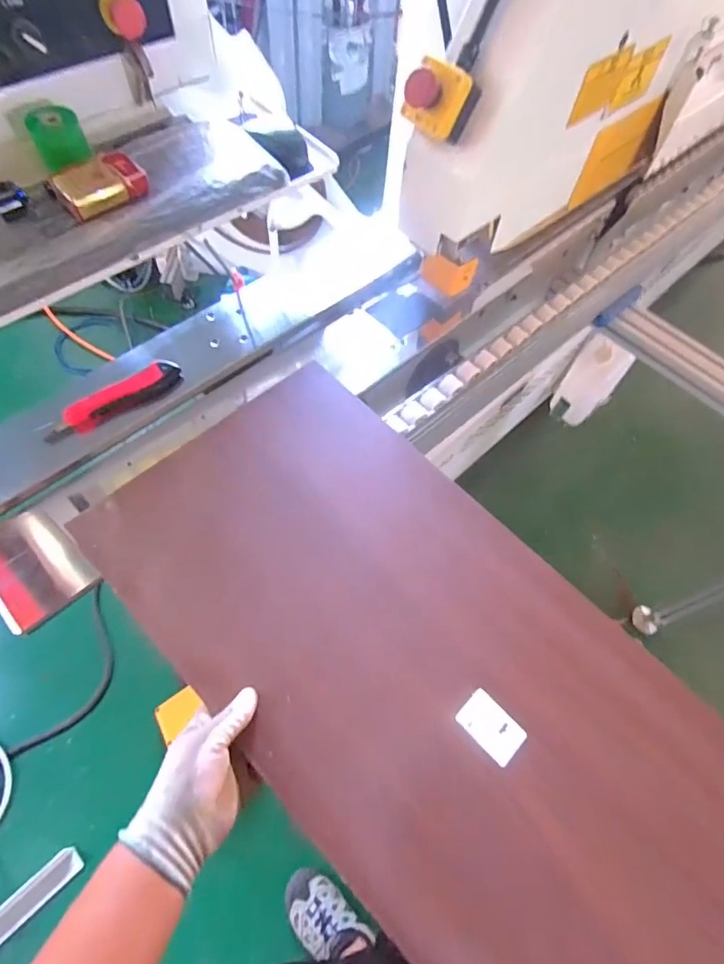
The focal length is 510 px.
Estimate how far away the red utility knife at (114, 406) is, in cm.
66.0
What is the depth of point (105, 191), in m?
0.590
